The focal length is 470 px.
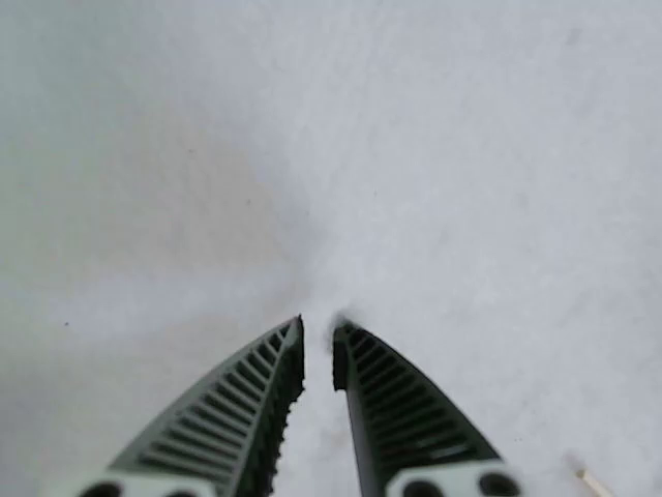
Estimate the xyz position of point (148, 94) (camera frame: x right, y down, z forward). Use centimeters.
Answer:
(-5.4, -4.5, 13.7)

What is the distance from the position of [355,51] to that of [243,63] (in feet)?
0.108

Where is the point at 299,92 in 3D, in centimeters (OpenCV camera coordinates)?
(-1.0, -4.6, 13.8)

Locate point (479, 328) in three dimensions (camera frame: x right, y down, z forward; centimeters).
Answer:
(4.6, 2.5, 14.6)

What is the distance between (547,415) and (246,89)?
0.137 m

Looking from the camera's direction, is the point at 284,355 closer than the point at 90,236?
Yes

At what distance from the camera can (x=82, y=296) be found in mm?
142

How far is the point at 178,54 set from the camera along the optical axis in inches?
5.35

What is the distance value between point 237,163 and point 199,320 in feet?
0.162

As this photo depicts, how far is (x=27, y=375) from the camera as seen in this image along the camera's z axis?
0.144m

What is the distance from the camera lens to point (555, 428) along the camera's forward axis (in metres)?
0.150

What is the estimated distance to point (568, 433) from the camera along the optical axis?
0.150m

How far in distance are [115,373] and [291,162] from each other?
84 mm

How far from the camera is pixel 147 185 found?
139mm

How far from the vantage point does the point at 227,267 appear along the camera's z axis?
0.142 metres

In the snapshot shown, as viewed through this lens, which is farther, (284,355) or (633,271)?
(633,271)

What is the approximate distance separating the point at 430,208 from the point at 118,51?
0.102 metres

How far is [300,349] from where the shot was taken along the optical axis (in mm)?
122

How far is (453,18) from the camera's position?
13.7 centimetres

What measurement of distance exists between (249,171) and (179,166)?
2.1 cm
